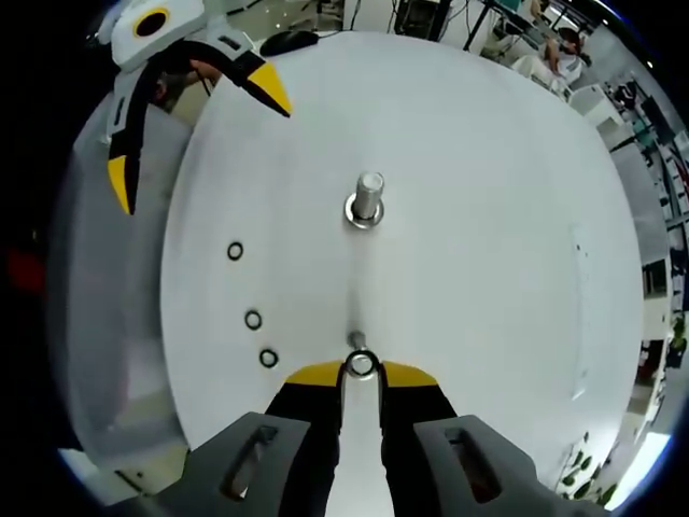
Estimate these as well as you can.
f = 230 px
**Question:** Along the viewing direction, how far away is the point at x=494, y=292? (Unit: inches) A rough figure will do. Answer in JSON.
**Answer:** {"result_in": 8}

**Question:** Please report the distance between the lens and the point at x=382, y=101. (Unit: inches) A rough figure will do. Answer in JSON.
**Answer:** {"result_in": 10}

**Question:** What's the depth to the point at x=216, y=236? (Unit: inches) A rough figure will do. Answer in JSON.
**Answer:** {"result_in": 8}

